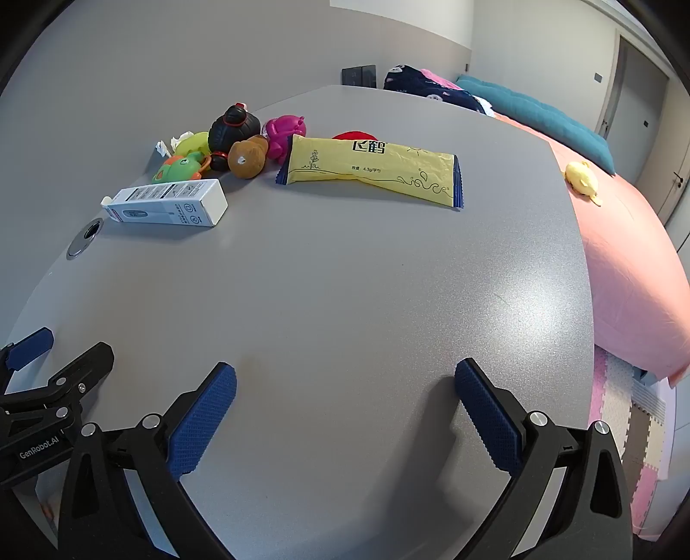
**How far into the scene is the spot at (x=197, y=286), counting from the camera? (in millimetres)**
About 138 millimetres.

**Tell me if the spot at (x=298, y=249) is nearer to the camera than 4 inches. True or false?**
False.

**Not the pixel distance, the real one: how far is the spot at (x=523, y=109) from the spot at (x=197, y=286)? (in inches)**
About 83.1 inches.

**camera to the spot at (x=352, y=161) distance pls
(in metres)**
About 0.185 metres.

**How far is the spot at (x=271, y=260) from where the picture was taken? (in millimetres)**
About 148 millimetres.

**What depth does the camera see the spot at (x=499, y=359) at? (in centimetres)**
About 11.0 centimetres.

